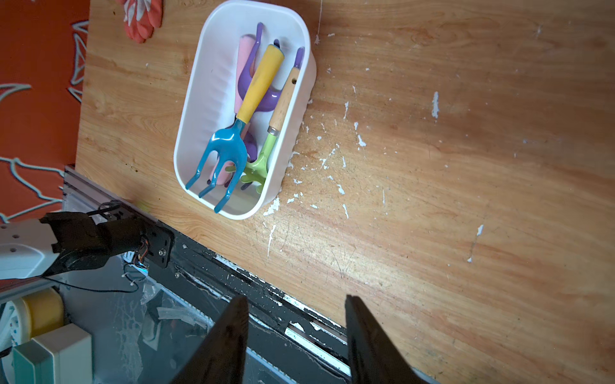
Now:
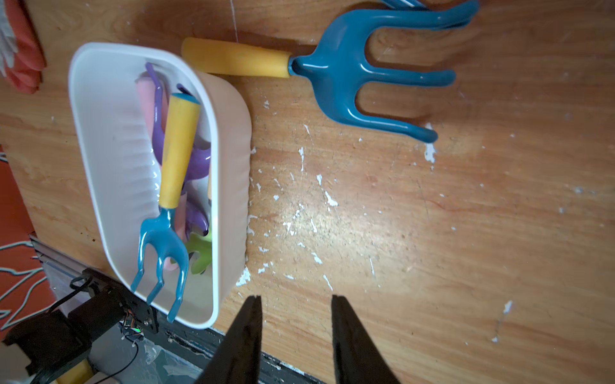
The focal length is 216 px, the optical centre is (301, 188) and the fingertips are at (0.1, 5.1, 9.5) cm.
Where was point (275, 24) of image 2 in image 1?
[347, 21]
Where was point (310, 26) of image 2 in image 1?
[370, 25]
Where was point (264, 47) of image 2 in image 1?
[336, 34]
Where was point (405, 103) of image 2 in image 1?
[423, 78]
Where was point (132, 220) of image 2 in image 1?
[199, 138]
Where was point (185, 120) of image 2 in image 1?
[273, 64]
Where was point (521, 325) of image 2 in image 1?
[489, 246]
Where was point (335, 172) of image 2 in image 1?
[368, 121]
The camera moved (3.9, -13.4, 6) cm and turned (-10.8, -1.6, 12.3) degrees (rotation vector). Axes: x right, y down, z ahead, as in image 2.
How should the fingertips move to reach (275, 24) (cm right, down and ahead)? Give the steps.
Same point in image 1: (347, 21)
Lens distortion: small, but non-square pixels can throw off triangulation
Depth ≈ 17.5 cm
Right of the camera ≈ -2.1 cm
Down from the camera ≈ -12.4 cm
Offset = (right, down, depth) - fingertips = (-2.1, -12.4, 17.5) - (0.1, 5.1, 9.5) = (-2.2, -17.5, 8.0) cm
Would closing now pinch that exact spot? no
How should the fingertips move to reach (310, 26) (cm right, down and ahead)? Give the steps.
Same point in image 1: (370, 25)
Lens distortion: small, but non-square pixels can throw off triangulation
Depth ≈ 16.6 cm
Right of the camera ≈ 0.7 cm
Down from the camera ≈ -11.7 cm
Offset = (right, down, depth) - fingertips = (0.7, -11.7, 16.6) - (0.1, 5.1, 9.5) = (0.6, -16.8, 7.1) cm
Would closing now pinch that exact spot? no
